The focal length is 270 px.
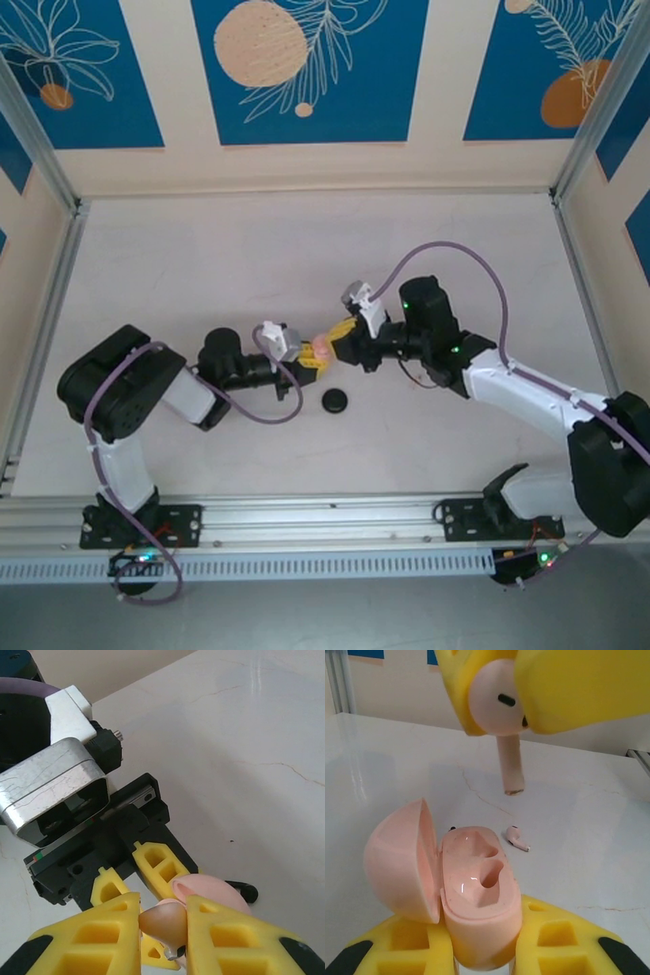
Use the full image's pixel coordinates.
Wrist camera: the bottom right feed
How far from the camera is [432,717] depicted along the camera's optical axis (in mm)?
685

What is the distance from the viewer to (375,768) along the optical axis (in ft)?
1.34

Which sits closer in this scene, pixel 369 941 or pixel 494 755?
pixel 369 941

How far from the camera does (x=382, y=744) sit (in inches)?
19.71

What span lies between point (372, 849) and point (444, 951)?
0.103 ft

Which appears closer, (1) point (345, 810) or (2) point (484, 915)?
(2) point (484, 915)

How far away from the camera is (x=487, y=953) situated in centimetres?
6.7

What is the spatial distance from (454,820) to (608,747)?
1.600 ft

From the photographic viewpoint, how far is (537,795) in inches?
15.16

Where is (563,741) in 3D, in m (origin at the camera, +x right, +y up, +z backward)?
(0.185, 0.172, -0.649)

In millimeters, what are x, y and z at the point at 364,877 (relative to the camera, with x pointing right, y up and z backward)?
(-106, -56, -226)

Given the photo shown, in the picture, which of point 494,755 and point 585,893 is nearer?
point 585,893

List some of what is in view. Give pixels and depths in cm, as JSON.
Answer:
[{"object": "loose earbud", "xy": [515, 840], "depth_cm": 28.1}, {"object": "white table", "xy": [616, 860], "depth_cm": 28.0}, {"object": "held earbud", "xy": [493, 701], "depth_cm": 5.8}, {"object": "open case", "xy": [482, 917], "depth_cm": 6.4}]

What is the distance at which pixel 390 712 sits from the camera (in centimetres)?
70.3

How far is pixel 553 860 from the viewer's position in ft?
0.89

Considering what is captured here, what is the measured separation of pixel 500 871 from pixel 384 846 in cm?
3.3

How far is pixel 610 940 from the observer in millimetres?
63

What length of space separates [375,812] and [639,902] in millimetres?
286
